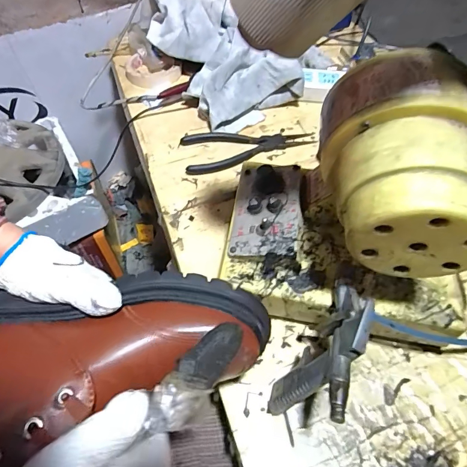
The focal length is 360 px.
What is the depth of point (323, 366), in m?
0.283
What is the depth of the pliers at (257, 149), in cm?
53.9
